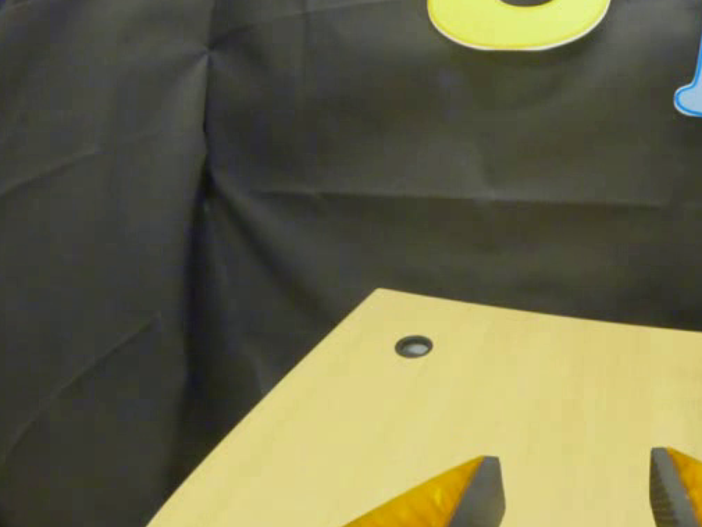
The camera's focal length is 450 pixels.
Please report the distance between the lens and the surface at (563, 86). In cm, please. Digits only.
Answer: 58.8
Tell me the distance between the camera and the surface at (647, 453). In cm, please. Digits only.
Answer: 40.3
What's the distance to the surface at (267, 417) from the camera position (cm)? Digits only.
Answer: 61.5
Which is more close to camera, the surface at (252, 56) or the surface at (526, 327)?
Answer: surface at (526, 327)
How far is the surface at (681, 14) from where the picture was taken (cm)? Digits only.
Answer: 44.2
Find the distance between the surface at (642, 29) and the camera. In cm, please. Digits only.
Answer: 48.7
